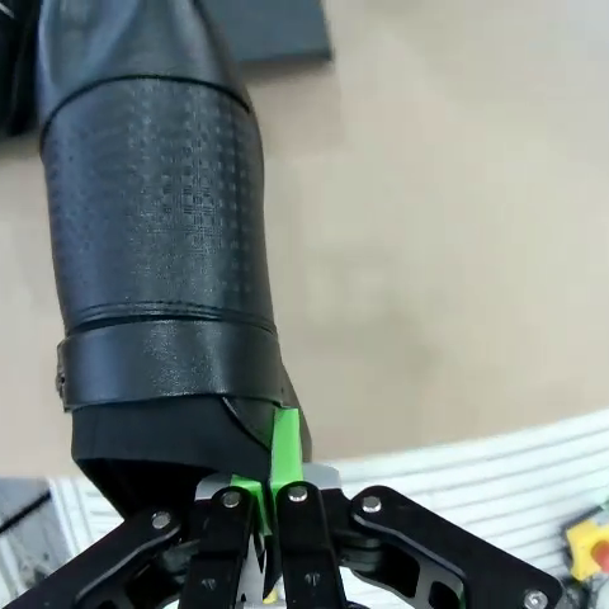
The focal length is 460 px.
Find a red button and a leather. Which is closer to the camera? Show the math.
Red button: pixel (608, 555), depth ~ 42.4 cm
Leather: pixel (151, 149), depth ~ 11.5 cm
Depths: 11.5 < 42.4
Closer: leather
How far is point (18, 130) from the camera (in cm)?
34.6
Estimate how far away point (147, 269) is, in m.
0.116
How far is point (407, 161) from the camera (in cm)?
38.6
